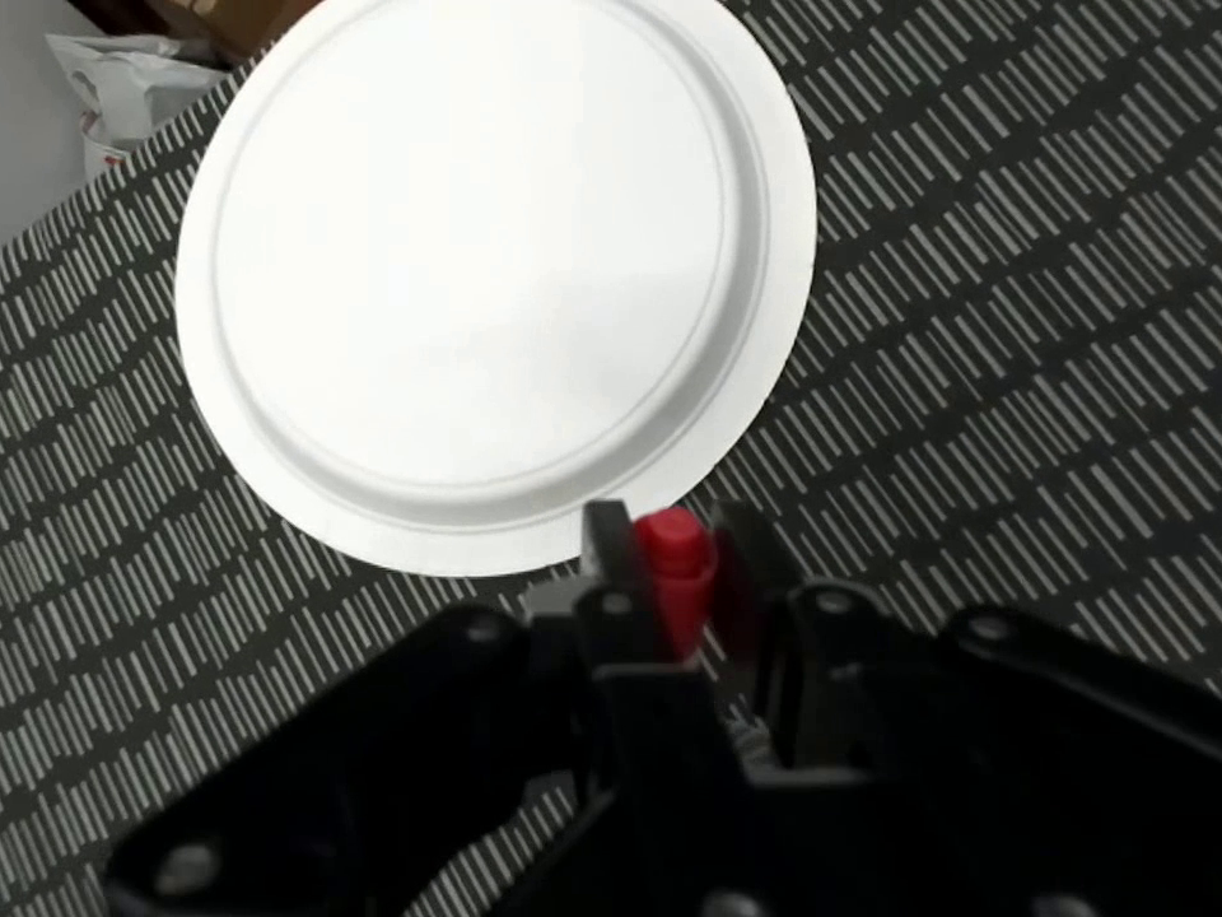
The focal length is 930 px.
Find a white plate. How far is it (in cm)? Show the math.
Position in the image: (498, 233)
Edges: (177, 287), (807, 287)
Apparent size = 807 - 177 = 630 px
Physical size ≈ 25.4 cm
Distance = focal length × physical size / apparent size = 930 × 25.4 / 630 = 37.5 cm
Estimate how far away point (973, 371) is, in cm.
31.4
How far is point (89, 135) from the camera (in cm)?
88.4
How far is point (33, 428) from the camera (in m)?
0.409
